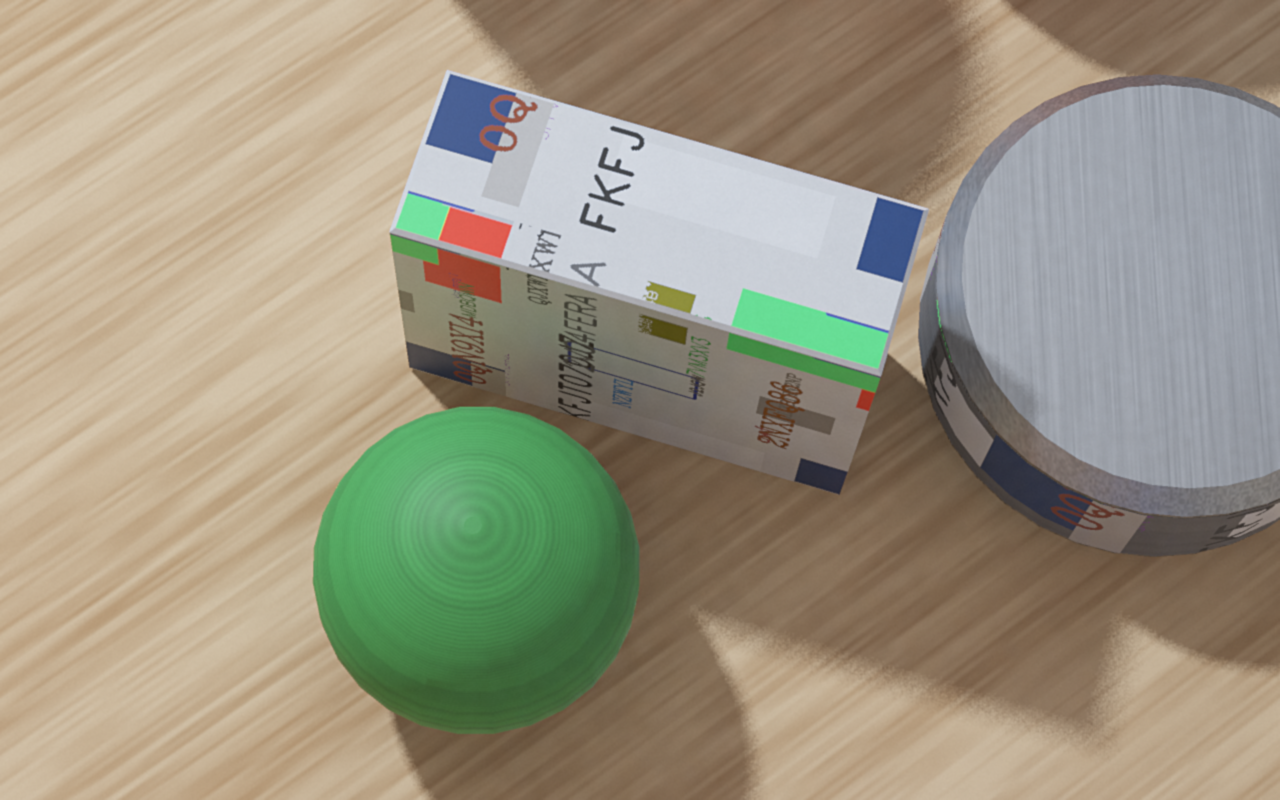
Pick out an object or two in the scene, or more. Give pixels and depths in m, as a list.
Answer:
- box (649, 280): 0.459 m

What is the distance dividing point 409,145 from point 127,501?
8.8cm

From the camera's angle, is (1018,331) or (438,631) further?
(1018,331)

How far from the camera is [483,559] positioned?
45.8cm

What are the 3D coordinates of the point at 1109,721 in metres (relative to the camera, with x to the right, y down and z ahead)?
(0.086, 0.059, 0.510)

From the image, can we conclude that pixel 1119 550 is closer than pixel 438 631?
No

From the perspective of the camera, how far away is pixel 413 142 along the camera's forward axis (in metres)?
0.542

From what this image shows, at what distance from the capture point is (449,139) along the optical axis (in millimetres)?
466

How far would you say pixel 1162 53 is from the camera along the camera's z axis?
55.3cm

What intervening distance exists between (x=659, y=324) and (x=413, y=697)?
0.075 m

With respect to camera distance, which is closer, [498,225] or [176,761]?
[498,225]

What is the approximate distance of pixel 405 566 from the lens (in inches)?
18.08

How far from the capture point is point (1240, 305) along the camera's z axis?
499 millimetres

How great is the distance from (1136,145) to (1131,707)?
102mm

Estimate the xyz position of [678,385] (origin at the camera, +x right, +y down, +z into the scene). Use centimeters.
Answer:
(0.7, -0.3, 49.0)

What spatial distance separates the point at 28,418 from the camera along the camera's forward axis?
0.522 m

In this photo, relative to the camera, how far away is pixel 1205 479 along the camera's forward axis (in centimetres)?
48.8

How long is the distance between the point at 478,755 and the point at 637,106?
0.431ft
